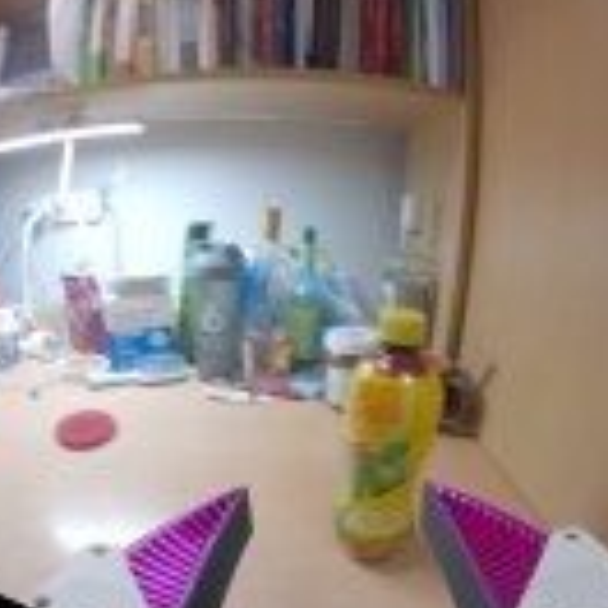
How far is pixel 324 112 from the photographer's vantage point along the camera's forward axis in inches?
25.48

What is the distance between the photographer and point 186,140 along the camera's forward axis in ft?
2.696

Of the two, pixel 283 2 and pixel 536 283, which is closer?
pixel 536 283

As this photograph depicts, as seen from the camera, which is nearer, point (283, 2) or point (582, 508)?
point (582, 508)

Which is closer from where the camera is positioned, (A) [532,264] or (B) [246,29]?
(A) [532,264]

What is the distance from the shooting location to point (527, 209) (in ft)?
1.309

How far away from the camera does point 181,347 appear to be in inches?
27.88

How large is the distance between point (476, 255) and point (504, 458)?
27.6 cm

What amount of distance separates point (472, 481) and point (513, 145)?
40.7cm

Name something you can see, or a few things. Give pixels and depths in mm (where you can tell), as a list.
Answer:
- light wooden desk [48, 504]: 305 mm
- red round coaster [85, 426]: 455 mm
- bookshelf [255, 6]: 471 mm
- clear bottle [389, 435]

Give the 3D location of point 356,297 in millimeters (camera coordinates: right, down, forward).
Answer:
(89, -12, 677)

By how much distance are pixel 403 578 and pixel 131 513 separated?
25.4 cm

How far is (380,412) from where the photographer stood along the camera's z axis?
0.250 m

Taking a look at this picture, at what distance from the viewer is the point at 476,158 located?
0.505 metres

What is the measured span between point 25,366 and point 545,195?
869mm

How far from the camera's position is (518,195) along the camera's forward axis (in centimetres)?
41.6

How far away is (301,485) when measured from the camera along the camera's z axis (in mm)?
389

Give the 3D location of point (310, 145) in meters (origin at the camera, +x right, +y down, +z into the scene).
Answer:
(0.011, -0.356, 0.851)
